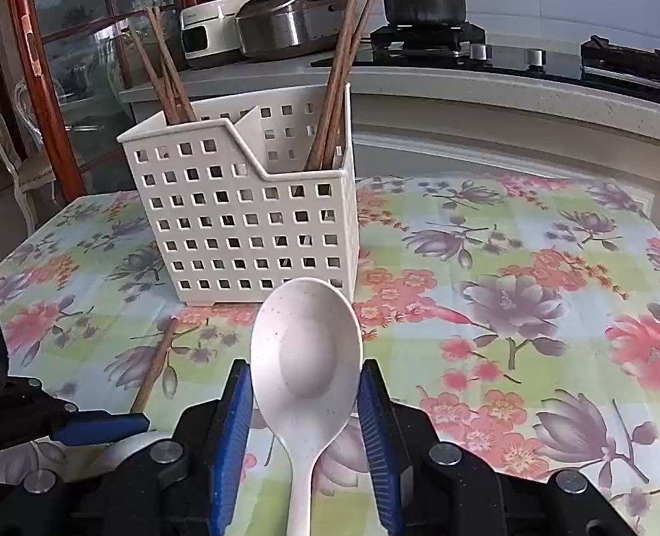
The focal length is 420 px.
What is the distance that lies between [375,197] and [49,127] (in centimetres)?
123.1

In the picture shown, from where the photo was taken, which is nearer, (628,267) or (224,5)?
(628,267)

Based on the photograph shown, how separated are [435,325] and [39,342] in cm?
33.4

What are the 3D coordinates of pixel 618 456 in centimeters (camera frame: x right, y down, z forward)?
(16.3, 10.4, 17.8)

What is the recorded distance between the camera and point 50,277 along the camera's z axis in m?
0.401

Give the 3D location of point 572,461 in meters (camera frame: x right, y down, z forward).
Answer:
(0.133, 0.103, 0.184)

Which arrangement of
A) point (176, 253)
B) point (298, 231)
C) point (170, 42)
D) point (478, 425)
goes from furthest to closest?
point (170, 42)
point (176, 253)
point (298, 231)
point (478, 425)

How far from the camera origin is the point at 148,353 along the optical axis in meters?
0.289

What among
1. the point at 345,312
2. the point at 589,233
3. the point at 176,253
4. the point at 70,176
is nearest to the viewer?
the point at 345,312

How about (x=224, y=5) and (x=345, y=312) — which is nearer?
(x=345, y=312)

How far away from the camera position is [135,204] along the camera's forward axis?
53.7cm

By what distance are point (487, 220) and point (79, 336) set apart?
39.5 centimetres

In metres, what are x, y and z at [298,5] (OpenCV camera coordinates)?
(-0.072, -0.694, 0.962)

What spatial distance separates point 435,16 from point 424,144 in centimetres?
32.2

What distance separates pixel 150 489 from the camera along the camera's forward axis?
6.5 centimetres

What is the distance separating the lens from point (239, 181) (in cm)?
25.9

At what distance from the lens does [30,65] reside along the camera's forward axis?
989mm

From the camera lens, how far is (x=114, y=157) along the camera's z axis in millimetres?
1415

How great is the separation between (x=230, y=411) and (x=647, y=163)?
2.111 feet

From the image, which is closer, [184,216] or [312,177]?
[312,177]

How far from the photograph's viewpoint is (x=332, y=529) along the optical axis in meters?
0.175

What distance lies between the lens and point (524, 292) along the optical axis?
30.4 cm

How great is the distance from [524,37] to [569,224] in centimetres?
85.5
